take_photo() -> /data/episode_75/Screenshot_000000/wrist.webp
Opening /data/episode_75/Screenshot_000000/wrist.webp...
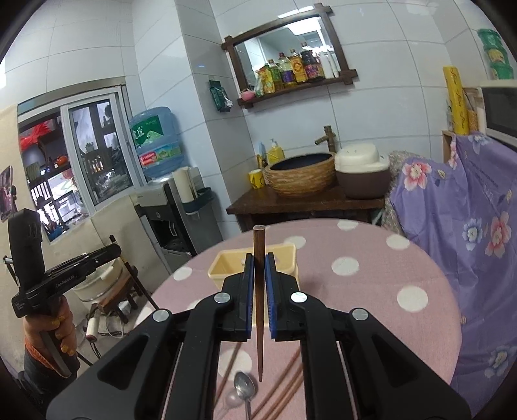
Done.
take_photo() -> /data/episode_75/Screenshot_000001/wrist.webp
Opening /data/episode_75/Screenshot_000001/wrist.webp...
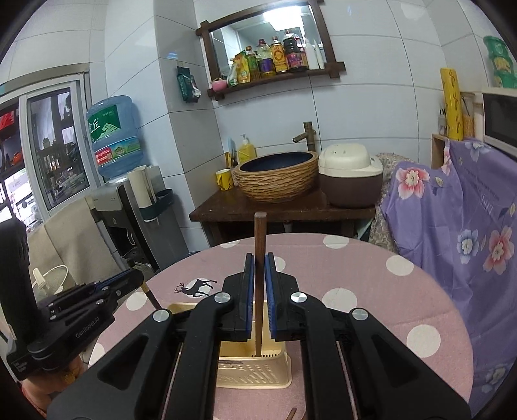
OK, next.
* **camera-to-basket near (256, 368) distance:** 15.3 centimetres
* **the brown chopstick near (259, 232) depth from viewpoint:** 11.9 centimetres
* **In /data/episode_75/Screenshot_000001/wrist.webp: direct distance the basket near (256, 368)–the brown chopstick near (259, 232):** 15.1 centimetres
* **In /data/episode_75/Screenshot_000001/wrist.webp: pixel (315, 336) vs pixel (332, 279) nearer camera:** pixel (315, 336)
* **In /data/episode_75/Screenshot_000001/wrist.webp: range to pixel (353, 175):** 55.5 centimetres
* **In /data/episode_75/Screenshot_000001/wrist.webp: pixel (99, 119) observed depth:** 60.2 centimetres
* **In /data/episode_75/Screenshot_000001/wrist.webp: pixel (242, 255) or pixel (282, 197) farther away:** pixel (282, 197)
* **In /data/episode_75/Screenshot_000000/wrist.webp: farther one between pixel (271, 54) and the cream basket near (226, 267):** pixel (271, 54)
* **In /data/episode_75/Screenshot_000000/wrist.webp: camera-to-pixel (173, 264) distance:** 118.7 centimetres
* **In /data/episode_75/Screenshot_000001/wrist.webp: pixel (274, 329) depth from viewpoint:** 6.5 centimetres
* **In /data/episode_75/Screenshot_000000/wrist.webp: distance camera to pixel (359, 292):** 35.2 centimetres
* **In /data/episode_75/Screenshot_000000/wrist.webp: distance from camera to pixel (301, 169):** 83.1 centimetres
